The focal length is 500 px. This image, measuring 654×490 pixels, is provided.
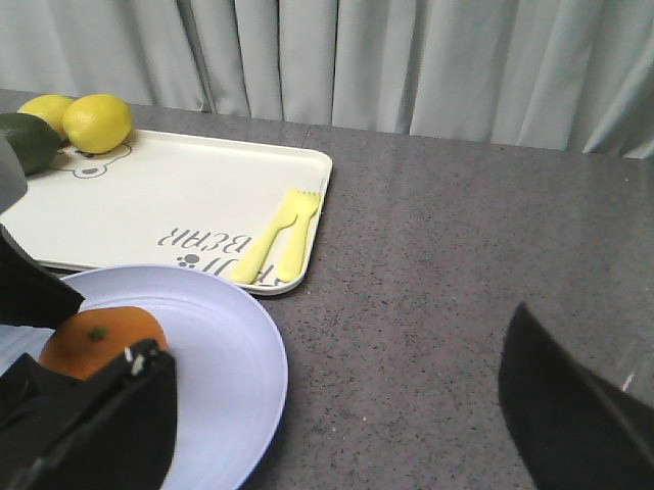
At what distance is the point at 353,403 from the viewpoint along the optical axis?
348 millimetres

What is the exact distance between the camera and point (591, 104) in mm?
664

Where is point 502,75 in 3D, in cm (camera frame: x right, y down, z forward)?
(22.9, -20.3, 65.1)

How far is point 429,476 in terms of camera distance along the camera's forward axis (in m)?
0.31

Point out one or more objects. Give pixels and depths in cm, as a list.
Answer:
- plate (225, 356): 36.7 cm
- tray (174, 195): 54.5 cm

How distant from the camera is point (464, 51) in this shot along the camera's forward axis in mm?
634

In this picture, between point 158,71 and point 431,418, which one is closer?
point 431,418

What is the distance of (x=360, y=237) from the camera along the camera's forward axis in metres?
0.51

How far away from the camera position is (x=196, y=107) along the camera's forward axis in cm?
73.9

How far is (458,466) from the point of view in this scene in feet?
1.03

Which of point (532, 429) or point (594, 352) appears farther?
point (594, 352)

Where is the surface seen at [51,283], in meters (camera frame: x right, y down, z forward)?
(-0.162, 0.030, 0.302)

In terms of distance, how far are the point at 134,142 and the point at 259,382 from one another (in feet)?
1.36

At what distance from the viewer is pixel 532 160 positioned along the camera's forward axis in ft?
2.19

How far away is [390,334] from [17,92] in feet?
2.22

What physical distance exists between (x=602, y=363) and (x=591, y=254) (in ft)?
0.49

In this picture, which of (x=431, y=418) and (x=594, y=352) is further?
(x=594, y=352)

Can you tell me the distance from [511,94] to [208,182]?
40.7 centimetres
